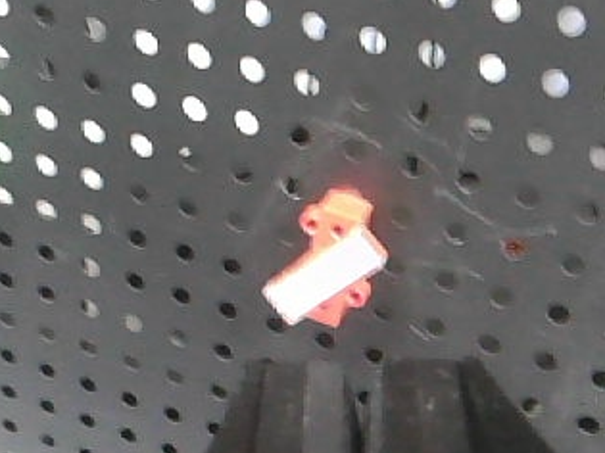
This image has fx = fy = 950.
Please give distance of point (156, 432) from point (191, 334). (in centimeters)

4.6

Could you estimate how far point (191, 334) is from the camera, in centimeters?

30.6

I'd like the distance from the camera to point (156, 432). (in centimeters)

33.1

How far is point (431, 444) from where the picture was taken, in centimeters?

9.3

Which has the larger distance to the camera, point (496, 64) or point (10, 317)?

point (10, 317)

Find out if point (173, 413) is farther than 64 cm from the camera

nope

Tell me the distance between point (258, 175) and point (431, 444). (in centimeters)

18.5

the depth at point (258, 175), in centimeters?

27.2

